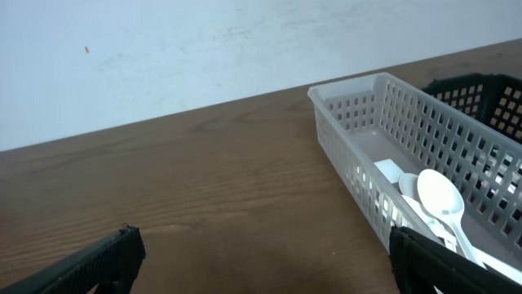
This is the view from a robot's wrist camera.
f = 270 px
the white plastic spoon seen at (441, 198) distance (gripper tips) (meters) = 0.255
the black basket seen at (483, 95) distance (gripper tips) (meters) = 0.416
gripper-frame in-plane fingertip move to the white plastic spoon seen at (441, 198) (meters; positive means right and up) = [0.184, -0.095]
